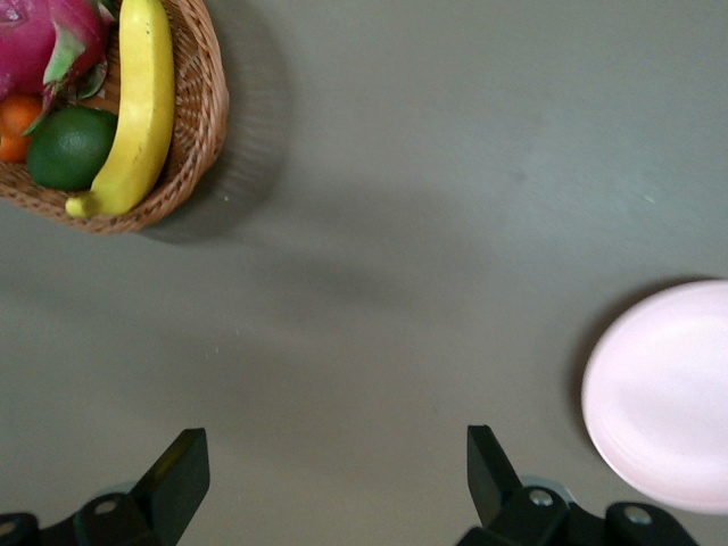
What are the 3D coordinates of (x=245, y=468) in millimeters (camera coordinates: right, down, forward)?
(-132, 209, 474)

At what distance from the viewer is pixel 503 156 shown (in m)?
0.373

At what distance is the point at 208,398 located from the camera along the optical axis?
46.8cm

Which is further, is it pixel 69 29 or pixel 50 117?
pixel 50 117

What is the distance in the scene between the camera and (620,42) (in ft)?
1.123

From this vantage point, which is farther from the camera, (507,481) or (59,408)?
(59,408)

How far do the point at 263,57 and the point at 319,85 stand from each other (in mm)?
58

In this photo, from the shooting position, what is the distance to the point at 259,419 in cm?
46.1

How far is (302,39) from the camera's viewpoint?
38.7cm

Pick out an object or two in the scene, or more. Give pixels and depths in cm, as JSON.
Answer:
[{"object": "pink plate", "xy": [666, 393], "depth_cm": 37.2}]

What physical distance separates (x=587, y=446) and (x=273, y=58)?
1.492 ft

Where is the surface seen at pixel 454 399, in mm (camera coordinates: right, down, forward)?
(83, 119, 418)

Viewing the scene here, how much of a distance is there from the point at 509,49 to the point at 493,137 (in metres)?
0.070

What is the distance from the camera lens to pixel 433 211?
392 millimetres

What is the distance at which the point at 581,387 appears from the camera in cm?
39.3

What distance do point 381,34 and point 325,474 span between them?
1.397 ft

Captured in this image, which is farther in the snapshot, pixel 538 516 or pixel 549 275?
pixel 549 275

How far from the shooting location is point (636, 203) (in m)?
0.360
